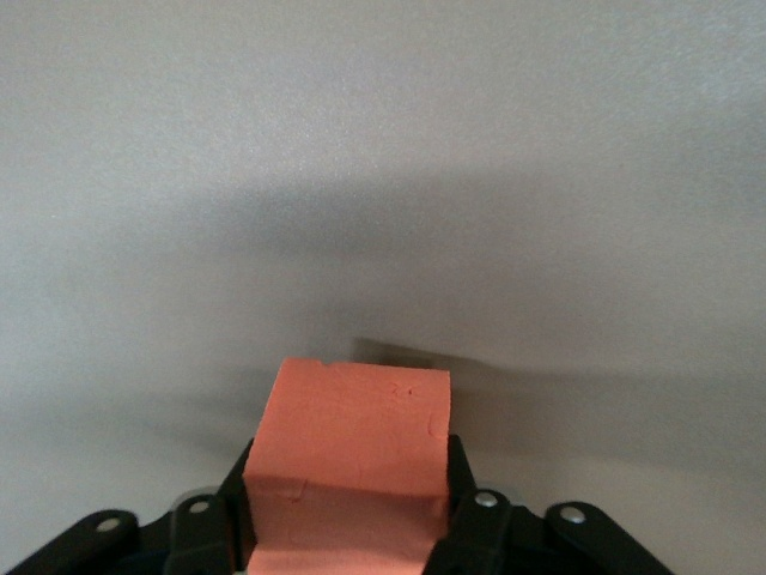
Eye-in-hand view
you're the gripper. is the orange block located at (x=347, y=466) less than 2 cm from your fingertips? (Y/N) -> N
